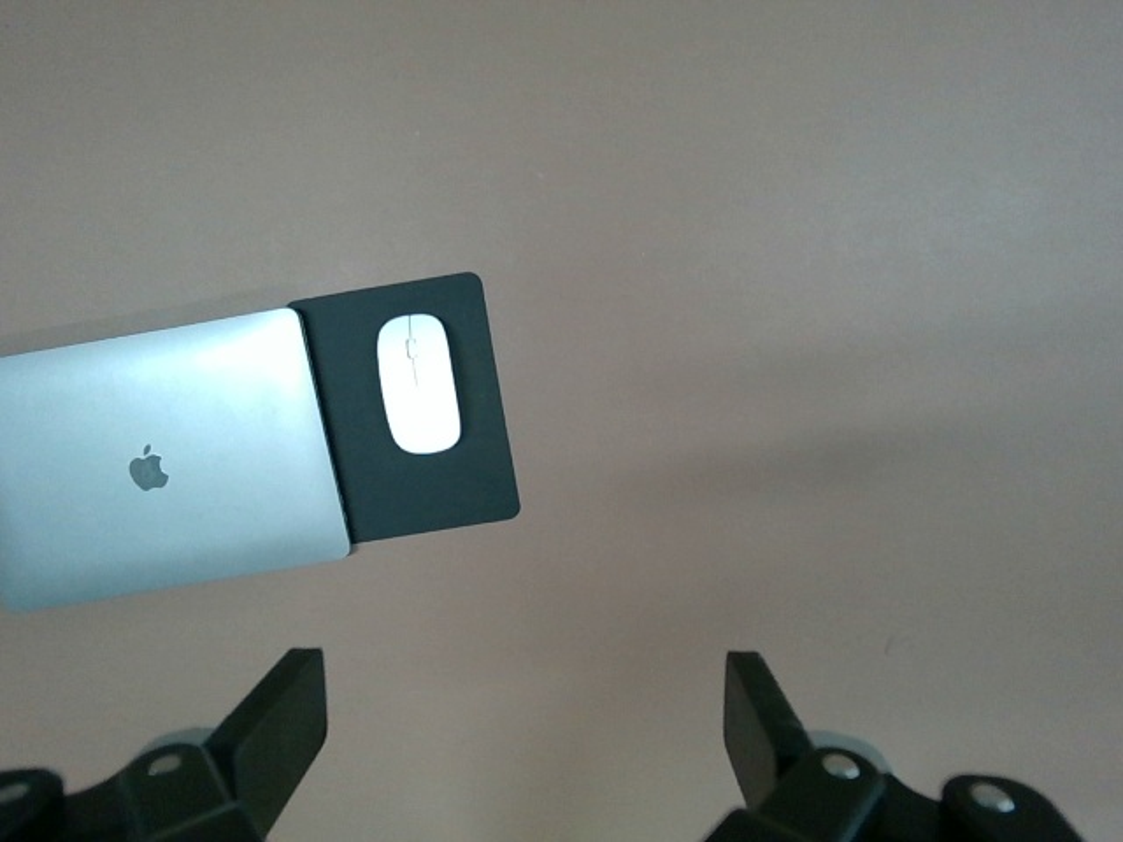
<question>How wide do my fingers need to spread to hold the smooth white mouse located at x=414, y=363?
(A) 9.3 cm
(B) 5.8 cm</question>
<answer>B</answer>
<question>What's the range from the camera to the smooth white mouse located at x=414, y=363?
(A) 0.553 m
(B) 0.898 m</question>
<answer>A</answer>
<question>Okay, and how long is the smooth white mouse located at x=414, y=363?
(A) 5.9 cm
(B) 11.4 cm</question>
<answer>B</answer>
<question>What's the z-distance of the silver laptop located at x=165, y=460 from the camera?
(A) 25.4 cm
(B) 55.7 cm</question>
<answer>B</answer>
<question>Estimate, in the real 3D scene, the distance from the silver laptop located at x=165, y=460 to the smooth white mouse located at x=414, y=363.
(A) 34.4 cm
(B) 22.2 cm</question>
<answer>B</answer>
